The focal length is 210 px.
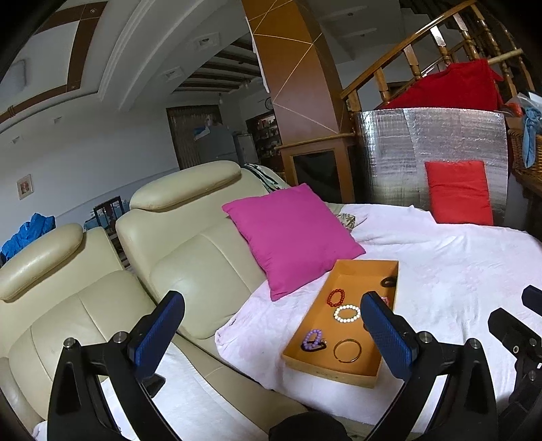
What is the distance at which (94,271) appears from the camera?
0.543 metres

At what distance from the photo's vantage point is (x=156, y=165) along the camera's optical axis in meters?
3.586

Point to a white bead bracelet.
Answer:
(346,313)

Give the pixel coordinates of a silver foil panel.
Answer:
(440,136)

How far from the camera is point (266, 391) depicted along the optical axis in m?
0.370

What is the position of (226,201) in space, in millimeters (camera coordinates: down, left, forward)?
(-131, 186, 854)

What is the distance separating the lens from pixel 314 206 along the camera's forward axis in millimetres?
772

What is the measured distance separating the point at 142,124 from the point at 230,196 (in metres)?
3.905

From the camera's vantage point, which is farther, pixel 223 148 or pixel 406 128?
pixel 223 148

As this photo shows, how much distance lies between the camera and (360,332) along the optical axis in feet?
1.356

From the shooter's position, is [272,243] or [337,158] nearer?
[272,243]

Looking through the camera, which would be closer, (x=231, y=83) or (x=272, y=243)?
(x=272, y=243)

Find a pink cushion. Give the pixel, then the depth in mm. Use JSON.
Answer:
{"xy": [291, 237], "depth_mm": 665}

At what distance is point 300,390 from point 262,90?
5.492 meters

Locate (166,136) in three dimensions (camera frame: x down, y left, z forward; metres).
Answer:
(-2.036, 2.189, 3.670)

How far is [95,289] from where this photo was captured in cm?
50.3

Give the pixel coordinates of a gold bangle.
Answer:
(348, 350)

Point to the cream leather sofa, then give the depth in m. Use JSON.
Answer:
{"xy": [189, 271], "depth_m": 0.602}

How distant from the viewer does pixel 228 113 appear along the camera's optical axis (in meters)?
4.728

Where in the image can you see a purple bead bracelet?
(312, 338)

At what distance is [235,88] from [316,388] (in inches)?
216.22

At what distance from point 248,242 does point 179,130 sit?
14.364 feet

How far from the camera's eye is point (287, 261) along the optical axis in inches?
24.75
